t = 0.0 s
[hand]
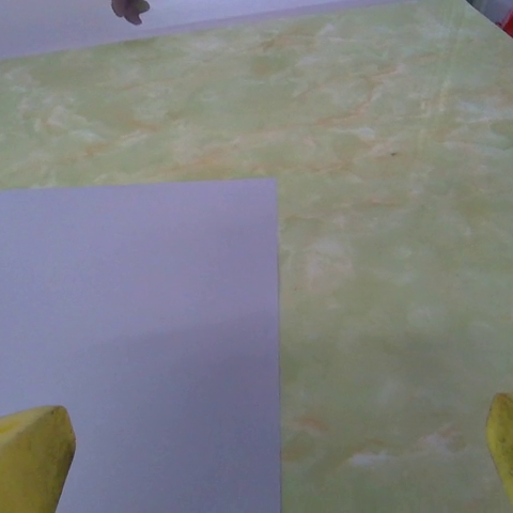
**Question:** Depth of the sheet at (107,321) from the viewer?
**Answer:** about 0.184 m

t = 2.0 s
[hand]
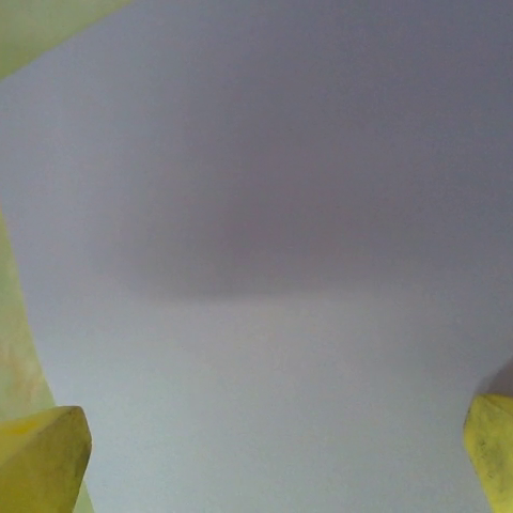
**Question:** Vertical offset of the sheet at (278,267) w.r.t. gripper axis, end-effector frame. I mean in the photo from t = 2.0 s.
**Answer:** up: 0.025 m

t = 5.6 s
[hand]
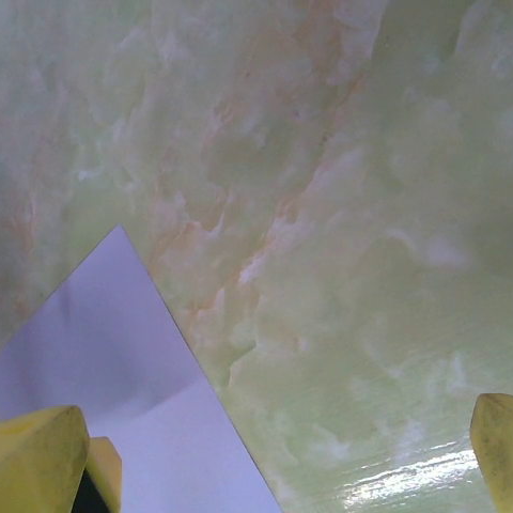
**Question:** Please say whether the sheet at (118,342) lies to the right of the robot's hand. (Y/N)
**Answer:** N

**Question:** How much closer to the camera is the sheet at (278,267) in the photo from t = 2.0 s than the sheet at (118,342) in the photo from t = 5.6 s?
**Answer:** 0.115 m

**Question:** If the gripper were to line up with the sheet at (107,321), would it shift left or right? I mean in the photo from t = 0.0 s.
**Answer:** left

